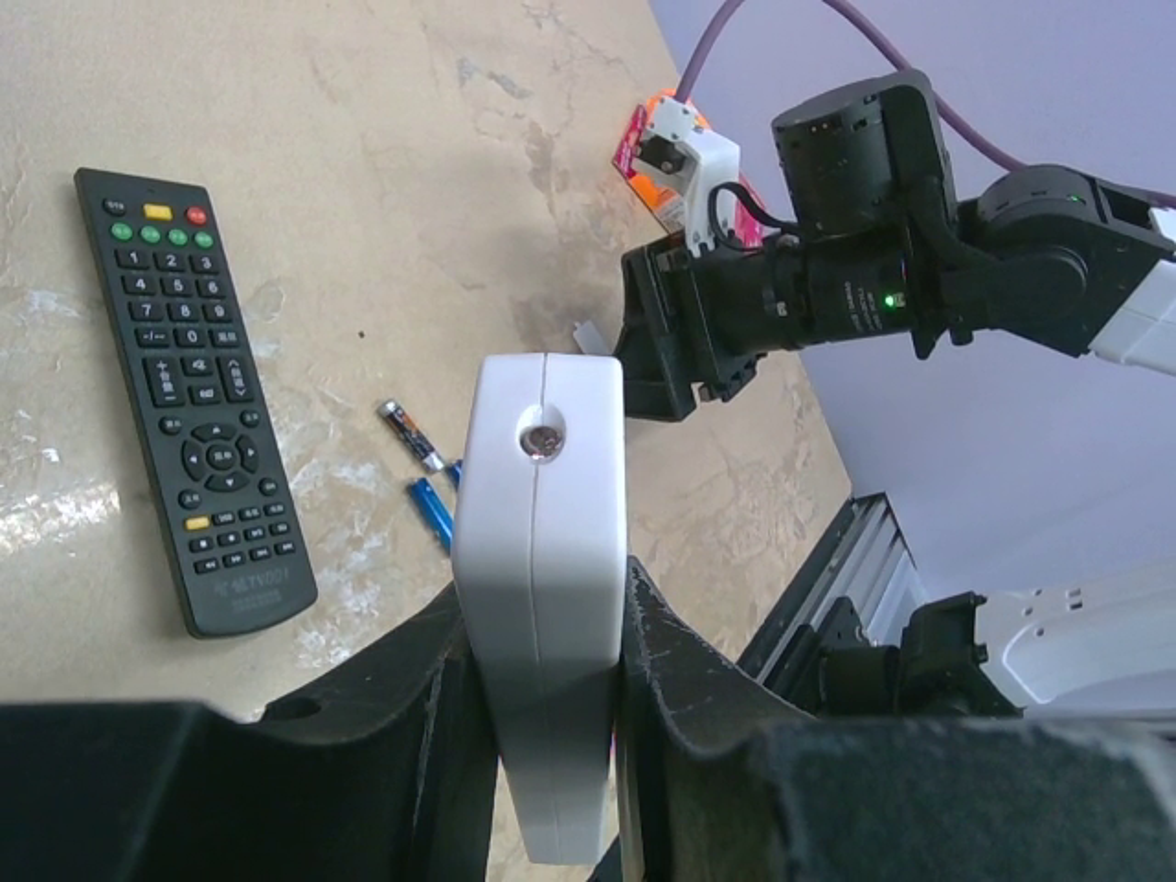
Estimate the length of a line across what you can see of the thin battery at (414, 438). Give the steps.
Actual size: about 4.3 cm
Edge pixels: (385, 404), (441, 469)
Apparent size = sqrt((441 - 385)^2 + (469 - 404)^2) = 86 px
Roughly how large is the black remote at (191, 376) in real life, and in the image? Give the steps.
Actual size: about 18.2 cm
Edge pixels: (140, 178), (257, 628)
Apparent size = sqrt((257 - 140)^2 + (628 - 178)^2) = 465 px
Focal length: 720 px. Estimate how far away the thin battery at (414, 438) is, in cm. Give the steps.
Distance from the camera = focal length * actual size / apparent size = 720 * 4.3 / 86 = 36.0 cm
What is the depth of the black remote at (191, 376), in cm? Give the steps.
Distance from the camera = focal length * actual size / apparent size = 720 * 18.2 / 465 = 28.2 cm
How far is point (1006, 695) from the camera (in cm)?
47.1
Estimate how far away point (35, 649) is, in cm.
23.0
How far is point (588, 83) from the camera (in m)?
0.581
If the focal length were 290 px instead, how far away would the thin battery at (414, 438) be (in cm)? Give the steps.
Distance from the camera = focal length * actual size / apparent size = 290 * 4.3 / 86 = 14.5 cm
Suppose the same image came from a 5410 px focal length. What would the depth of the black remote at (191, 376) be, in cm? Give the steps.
Distance from the camera = focal length * actual size / apparent size = 5410 * 18.2 / 465 = 211.7 cm
